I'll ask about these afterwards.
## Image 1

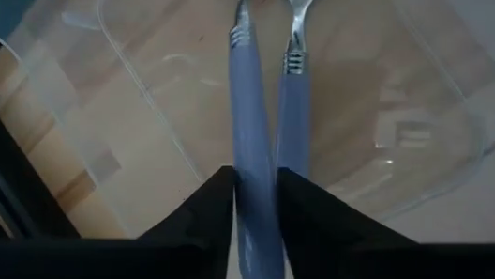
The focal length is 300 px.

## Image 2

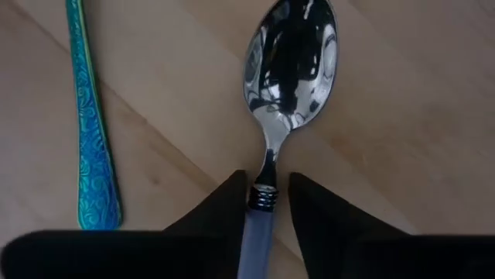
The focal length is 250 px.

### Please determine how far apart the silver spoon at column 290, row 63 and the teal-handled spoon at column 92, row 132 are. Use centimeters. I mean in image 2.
~8.3 cm

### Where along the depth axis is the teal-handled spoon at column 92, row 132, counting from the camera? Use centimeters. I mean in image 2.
10.1 cm or so.

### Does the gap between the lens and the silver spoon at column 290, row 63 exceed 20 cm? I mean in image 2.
no

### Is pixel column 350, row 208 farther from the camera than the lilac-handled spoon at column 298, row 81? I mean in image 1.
no

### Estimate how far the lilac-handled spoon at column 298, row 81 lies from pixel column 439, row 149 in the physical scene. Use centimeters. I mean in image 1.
~6.3 cm

